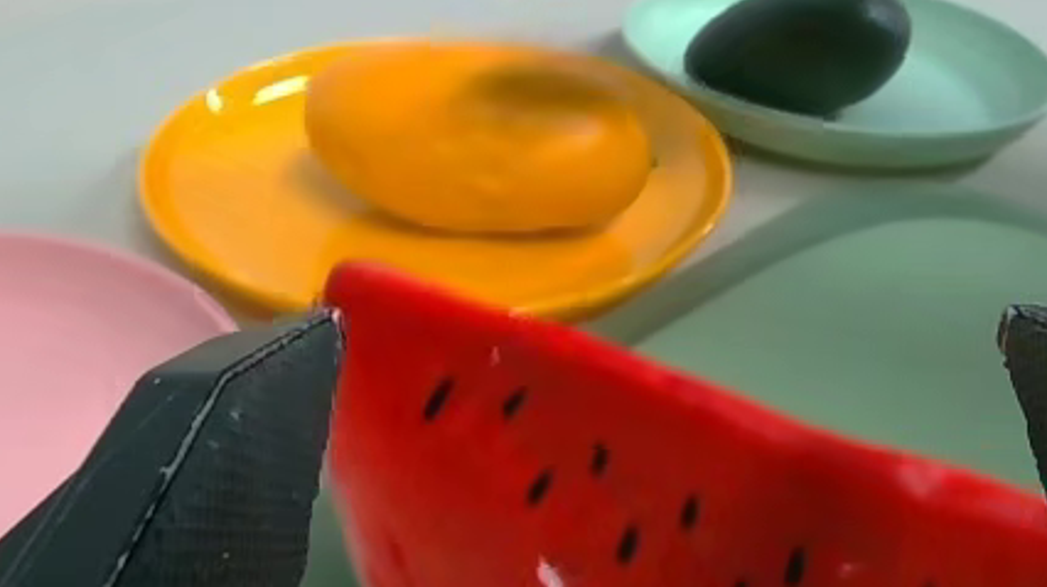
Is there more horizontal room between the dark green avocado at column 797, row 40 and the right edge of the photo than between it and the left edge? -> no
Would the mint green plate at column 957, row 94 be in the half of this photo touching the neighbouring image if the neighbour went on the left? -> no
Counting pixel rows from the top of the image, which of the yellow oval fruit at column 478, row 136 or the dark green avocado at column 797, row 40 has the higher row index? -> the yellow oval fruit
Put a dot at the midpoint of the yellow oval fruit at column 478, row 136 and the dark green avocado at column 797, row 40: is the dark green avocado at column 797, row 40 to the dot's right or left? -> right
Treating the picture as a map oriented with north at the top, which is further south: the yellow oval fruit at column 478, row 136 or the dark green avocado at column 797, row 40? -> the yellow oval fruit
